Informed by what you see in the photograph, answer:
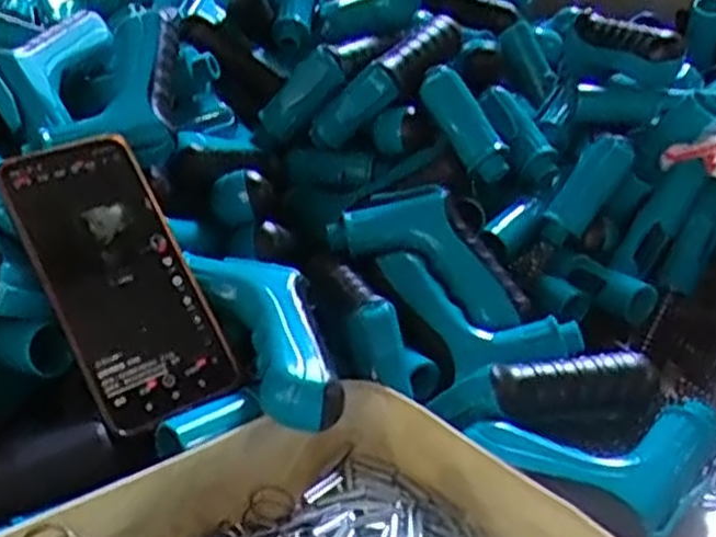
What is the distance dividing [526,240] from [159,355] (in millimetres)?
279

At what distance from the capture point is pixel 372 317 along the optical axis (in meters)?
0.476

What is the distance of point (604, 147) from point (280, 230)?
232mm

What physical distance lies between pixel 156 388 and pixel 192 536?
0.078m

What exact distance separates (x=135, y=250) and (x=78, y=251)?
0.030 metres

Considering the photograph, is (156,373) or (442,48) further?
(442,48)

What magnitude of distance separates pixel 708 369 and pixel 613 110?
210 mm

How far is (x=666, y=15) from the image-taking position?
0.743 m

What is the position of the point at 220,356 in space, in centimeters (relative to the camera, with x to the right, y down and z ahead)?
(-7.5, 4.8, 45.2)

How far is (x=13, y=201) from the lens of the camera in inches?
17.34

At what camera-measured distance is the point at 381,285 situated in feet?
1.757

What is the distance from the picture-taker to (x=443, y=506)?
441 mm

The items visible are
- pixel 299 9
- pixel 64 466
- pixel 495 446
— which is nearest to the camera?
pixel 64 466

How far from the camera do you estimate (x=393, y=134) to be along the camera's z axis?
0.606 meters

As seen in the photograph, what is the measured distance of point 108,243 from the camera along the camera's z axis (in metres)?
0.453

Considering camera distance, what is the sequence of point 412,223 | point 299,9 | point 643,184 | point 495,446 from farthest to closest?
point 299,9
point 643,184
point 412,223
point 495,446

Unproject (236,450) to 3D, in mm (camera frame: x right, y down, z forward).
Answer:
(-64, 96, 435)

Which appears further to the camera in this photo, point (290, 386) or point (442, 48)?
point (442, 48)

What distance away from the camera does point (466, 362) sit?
1.678ft

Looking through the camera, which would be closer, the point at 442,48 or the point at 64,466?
the point at 64,466

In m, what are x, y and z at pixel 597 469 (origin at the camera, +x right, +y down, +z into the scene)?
(0.122, 0.103, 0.427)

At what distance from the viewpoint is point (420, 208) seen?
54.5cm

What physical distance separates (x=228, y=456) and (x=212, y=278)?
3.97 inches
